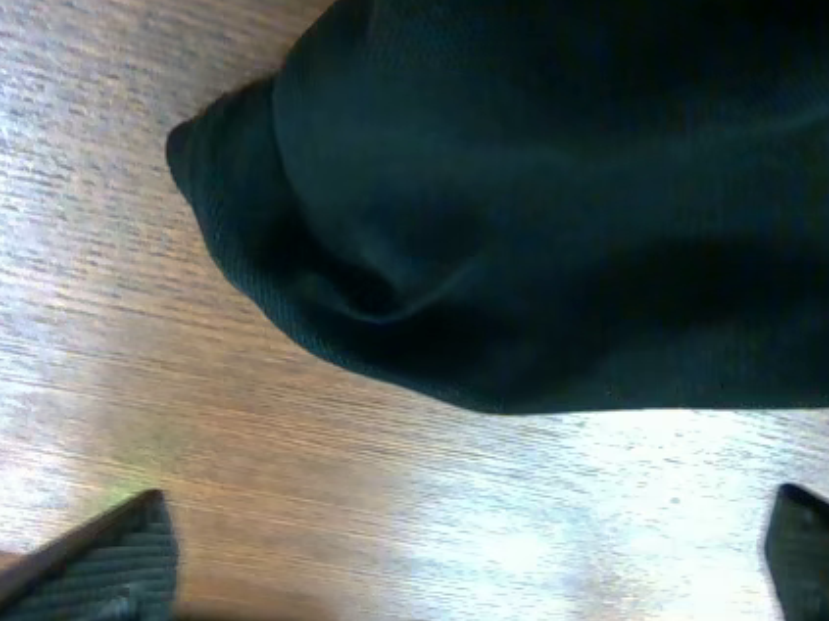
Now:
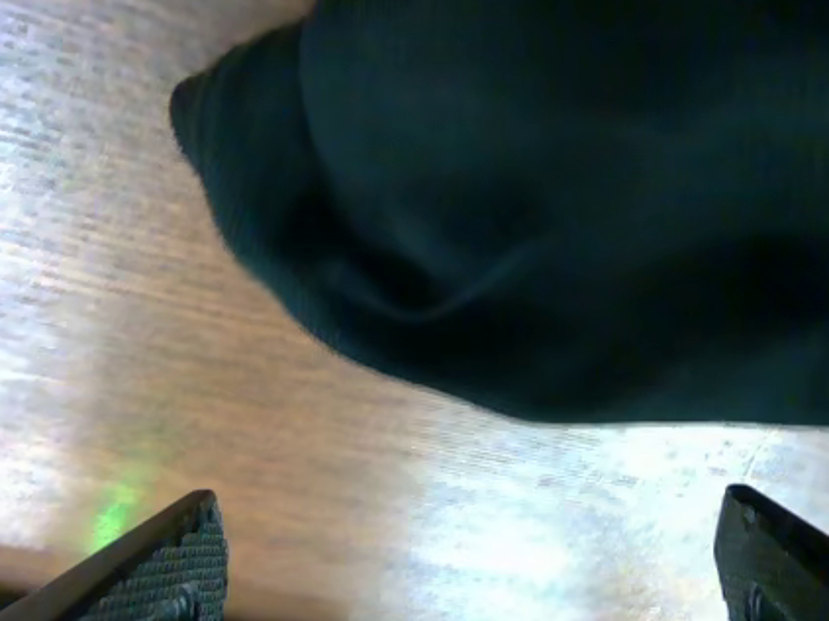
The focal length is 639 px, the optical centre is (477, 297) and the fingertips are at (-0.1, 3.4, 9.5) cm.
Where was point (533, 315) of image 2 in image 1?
[482, 315]
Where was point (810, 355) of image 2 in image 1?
[722, 342]
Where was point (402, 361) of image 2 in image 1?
[375, 363]
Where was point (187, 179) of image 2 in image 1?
[182, 208]
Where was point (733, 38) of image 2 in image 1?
[624, 79]
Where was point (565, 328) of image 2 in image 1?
[511, 326]
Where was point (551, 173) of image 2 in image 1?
[487, 192]
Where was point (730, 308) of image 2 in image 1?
[651, 304]
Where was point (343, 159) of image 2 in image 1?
[314, 186]
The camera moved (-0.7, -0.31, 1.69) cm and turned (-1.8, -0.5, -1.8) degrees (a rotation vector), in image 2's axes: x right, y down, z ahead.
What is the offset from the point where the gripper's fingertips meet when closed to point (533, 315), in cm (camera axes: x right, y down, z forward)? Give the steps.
Same point in image 1: (482, 315)
Lens distortion: small
Without the rotation = (482, 315) rotated by (1.8, 0.5, 1.8) degrees = (487, 295)
Shift in x = 487 - 533 = -46 px
Pixels from centre = 487 - 477 = 10 px
Depth = (focal length × move right - pixels from centre × move ahead) / shift = (639 × (-0.7) - 10 × 1.69) / (-46) = (-447.3 - 16.9) / (-46) = -464.2 / (-46) = 10.1 cm
Right of the camera = (x - centre x) × depth / focal length = (533 - 477) × 10.1 / 639 = 0.9 cm
Down from the camera = (y - centre y) × depth / focal length = (315 - 297) × 10.1 / 639 = 0.3 cm
Offset = (right, down, depth) - fingertips = (0.9, 0.3, 10.1) - (-0.1, 3.4, 9.5) = (1.0, -3.1, 0.6) cm
Between the fingers? no
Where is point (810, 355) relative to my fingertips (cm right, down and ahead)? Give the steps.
Same point in image 1: (722, 342)
Lens distortion: small
Without the rotation = (722, 342) rotated by (1.8, 0.5, 1.8) degrees = (727, 330)
Shift in x = 727 - 810 = -83 px
Pixels from centre = 727 - 477 = 250 px
Depth = (focal length × move right - pixels from centre × move ahead) / shift = (639 × (-0.7) - 250 × 1.69) / (-83) = (-447.3 - 422.5) / (-83) = -869.8 / (-83) = 10.5 cm
Right of the camera = (x - centre x) × depth / focal length = (810 - 477) × 10.5 / 639 = 5.5 cm
Down from the camera = (y - centre y) × depth / focal length = (355 - 297) × 10.5 / 639 = 1.0 cm
Offset = (right, down, depth) - fingertips = (5.5, 1.0, 10.5) - (-0.1, 3.4, 9.5) = (5.6, -2.4, 1.0) cm
Between the fingers? no
